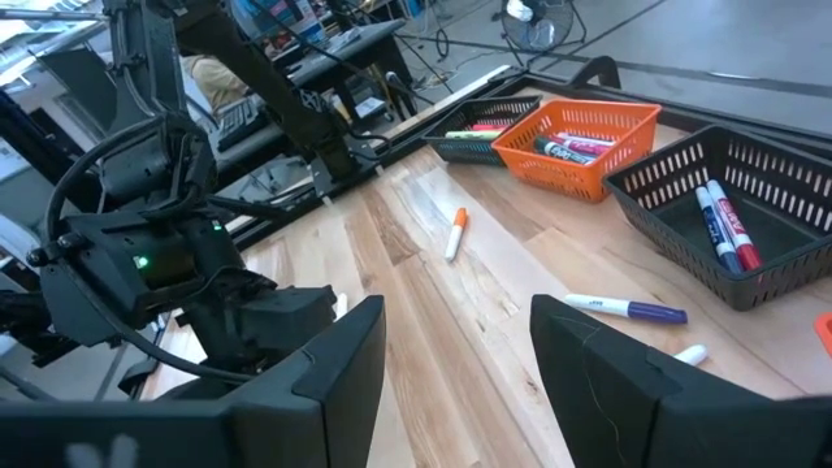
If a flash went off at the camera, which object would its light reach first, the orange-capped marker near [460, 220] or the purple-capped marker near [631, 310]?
the purple-capped marker
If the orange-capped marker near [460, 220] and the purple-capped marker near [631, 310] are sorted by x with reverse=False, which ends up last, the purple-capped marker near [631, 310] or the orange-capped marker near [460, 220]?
the purple-capped marker
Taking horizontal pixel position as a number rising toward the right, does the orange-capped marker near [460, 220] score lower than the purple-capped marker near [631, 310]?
yes
